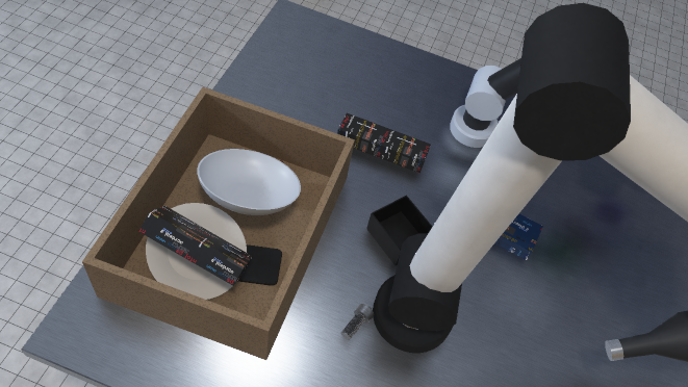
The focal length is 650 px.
Input: The bowl at (x=248, y=181) is how far from the camera (feet)? No need to be exact. Reply in plain English.
Output: Around 4 feet.
Input: Which of these is closer to the viewer: the spot at (x=381, y=149) or the bolt at (x=357, y=320)? Reply in plain English.
Output: The bolt at (x=357, y=320) is closer to the camera.
Input: How far is the spot at (x=300, y=258) from me, looking through this camera (feet)? No need to be exact. Reply in plain English.
Output: Approximately 3 feet.
